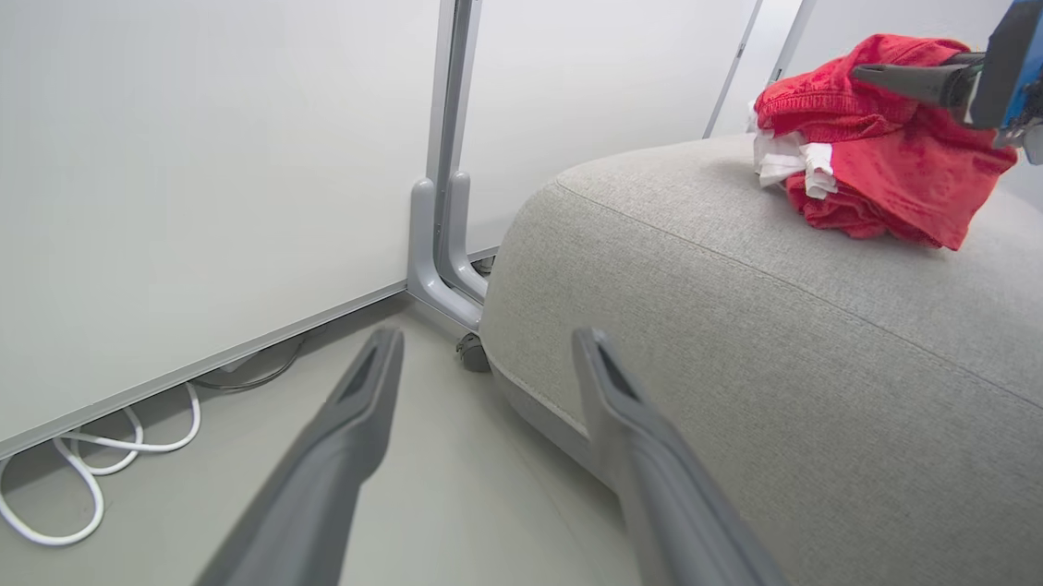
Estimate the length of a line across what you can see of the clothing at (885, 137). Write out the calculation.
Physical size: about 16.9 cm
Endpoints: (848, 54), (934, 246)
Apparent size = sqrt((934 - 848)^2 + (246 - 54)^2) = 210 px
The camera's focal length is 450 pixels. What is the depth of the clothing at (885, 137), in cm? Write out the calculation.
Depth = focal length * physical size / apparent size = 450 * 16.9 / 210 = 36.2 cm
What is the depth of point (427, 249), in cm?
71.5
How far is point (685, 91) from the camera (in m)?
1.182
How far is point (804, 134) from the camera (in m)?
0.385
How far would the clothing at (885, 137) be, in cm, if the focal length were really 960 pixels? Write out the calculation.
Depth = focal length * physical size / apparent size = 960 * 16.9 / 210 = 77.3 cm
